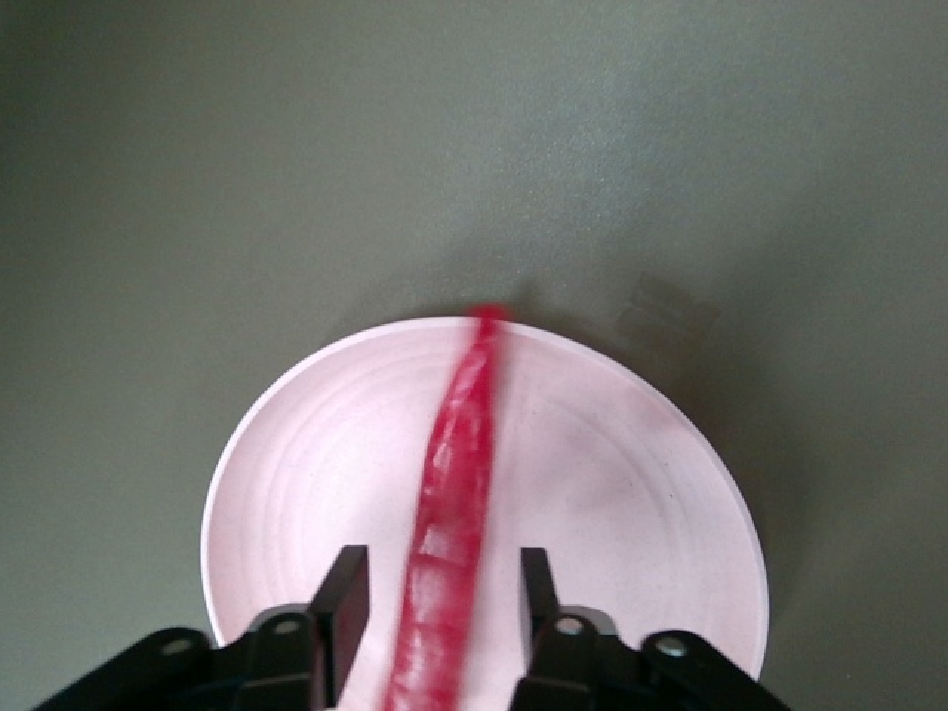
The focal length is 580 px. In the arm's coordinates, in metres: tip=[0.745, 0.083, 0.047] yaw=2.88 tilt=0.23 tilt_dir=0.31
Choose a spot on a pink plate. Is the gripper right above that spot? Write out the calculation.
Pink plate: pixel (622, 491)
Where the gripper would land: (473, 510)
Gap right in the image ≈ 0.052 m
Gap up in the image ≈ 0.009 m
Image right, in the arm's axes = (cos(yaw), sin(yaw)) = (cos(2.88), sin(2.88)) = (-0.966, 0.259)
Image up, in the arm's axes = (-sin(yaw), cos(yaw)) = (-0.259, -0.966)
Move = gap right × image right + gap up × image up = 0.052 × (-0.966, 0.259) + 0.009 × (-0.259, -0.966) = (-0.053, 0.005) m
Target = tip + move = (0.745, 0.083) + (-0.053, 0.005) = (0.692, 0.088) m
Length of the move = √((-0.053)² + 0.005²) = 0.053 m
Lined up (within 0.02 m)? 0.053 ≥ 0.02, so no
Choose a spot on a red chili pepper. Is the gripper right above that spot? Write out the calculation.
Red chili pepper: pixel (461, 461)
Where the gripper would land: (473, 510)
Gap right in the image ≈ -0.004 m
Gap up in the image ≈ 0.019 m
Image right, in the arm's axes = (cos(yaw), sin(yaw)) = (cos(2.88), sin(2.88)) = (-0.966, 0.259)
Image up, in the arm's axes = (-sin(yaw), cos(yaw)) = (-0.259, -0.966)
Move = gap right × image right + gap up × image up = -0.004 × (-0.966, 0.259) + 0.019 × (-0.259, -0.966) = (-0.001, -0.019) m
Target = tip + move = (0.745, 0.083) + (-0.001, -0.019) = (0.744, 0.064) m
Length of the move = √((-0.001)² + (-0.019)²) = 0.019 m
Lined up (within 0.02 m)? 0.019 < 0.02, so yes
